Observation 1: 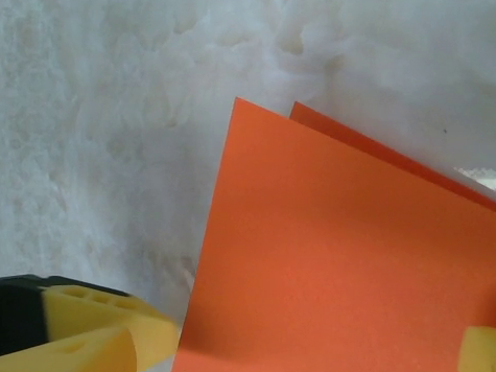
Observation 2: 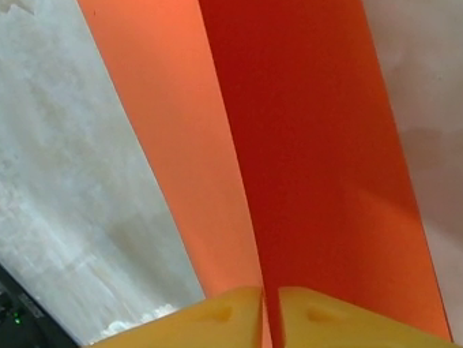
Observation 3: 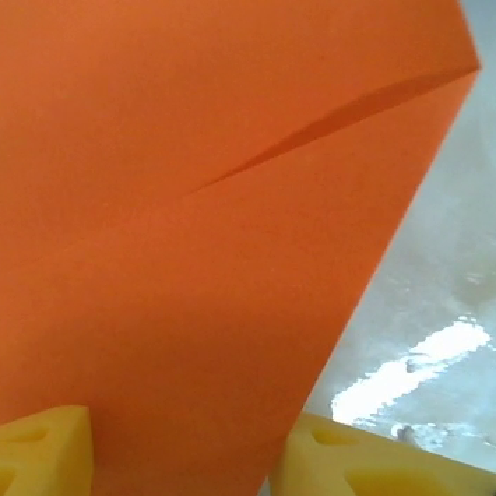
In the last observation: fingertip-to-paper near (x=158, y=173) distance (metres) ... 0.045
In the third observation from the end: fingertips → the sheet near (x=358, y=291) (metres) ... 0.028
